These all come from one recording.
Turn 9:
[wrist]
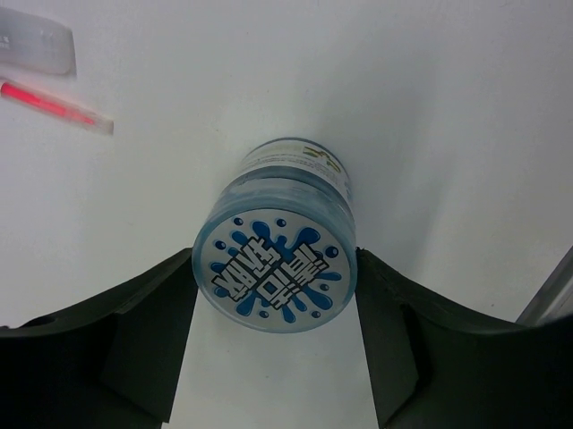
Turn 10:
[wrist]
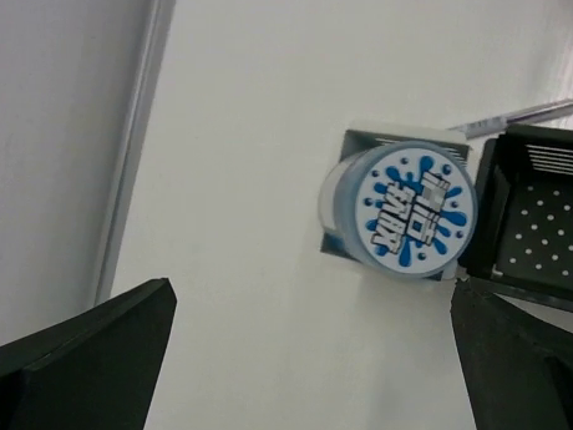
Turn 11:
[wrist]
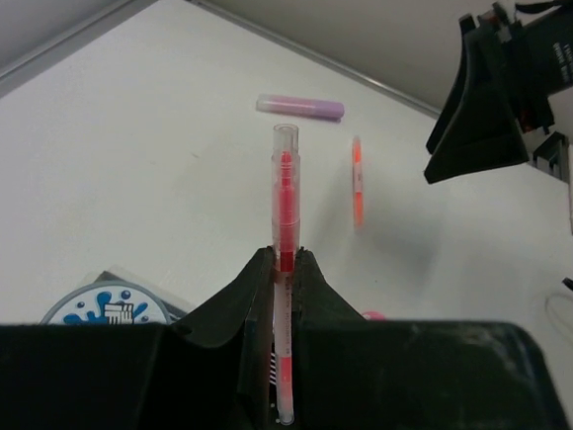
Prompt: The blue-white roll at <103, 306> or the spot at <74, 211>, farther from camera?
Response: The spot at <74, 211>.

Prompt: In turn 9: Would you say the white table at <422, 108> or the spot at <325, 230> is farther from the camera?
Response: The white table at <422, 108>.

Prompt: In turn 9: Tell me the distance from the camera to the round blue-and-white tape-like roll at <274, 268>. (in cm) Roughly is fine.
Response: 13 centimetres.

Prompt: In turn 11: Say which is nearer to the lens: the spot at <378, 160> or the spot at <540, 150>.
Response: The spot at <378, 160>.

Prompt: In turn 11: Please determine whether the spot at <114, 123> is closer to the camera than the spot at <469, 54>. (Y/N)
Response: N.

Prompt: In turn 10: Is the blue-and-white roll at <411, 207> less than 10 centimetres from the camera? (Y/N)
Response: N.

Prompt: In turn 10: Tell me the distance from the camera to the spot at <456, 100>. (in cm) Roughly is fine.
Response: 36 centimetres.

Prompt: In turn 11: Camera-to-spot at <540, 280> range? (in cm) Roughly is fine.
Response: 45 centimetres.

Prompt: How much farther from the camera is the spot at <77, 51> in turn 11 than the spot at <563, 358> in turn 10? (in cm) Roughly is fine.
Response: 43 centimetres.

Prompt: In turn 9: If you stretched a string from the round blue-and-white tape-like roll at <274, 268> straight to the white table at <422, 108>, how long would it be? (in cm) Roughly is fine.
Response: 10 centimetres.

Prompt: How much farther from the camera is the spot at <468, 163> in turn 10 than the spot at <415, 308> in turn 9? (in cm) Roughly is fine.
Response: 17 centimetres.

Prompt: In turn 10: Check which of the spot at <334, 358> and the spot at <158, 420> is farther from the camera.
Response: The spot at <158, 420>.

